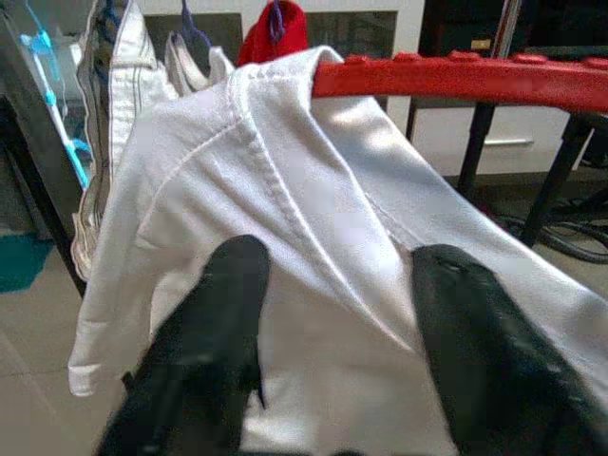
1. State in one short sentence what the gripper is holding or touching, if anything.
The open gripper is in front of a white garment, but it doesn't appear to be gripping anything.
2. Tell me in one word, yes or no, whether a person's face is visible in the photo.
No
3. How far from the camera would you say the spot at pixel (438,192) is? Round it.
0.11 meters
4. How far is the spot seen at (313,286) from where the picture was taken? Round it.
0.11 meters
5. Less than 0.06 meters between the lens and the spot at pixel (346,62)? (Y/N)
N
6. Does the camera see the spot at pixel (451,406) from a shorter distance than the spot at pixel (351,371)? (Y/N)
Y
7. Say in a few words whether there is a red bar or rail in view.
Yes, near the top right.
